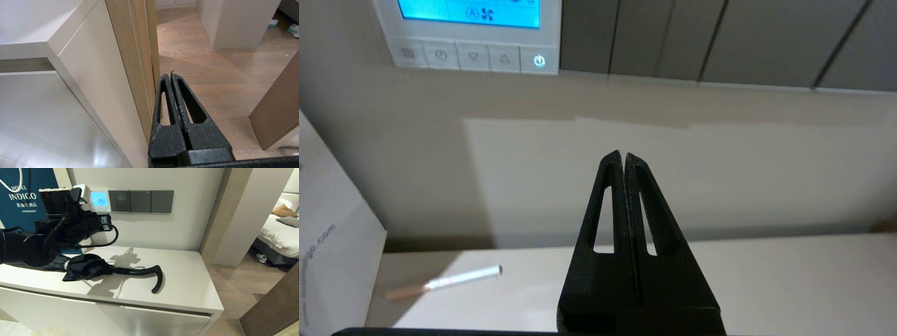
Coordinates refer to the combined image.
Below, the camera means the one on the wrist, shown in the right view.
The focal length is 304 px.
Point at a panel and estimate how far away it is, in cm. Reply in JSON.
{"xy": [551, 27], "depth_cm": 15.5}
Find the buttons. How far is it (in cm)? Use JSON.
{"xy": [471, 57], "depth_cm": 16.0}
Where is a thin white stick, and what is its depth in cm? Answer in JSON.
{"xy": [448, 281], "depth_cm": 24.9}
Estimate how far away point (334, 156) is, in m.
0.214
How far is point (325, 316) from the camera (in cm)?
19.1
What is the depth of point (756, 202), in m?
0.318
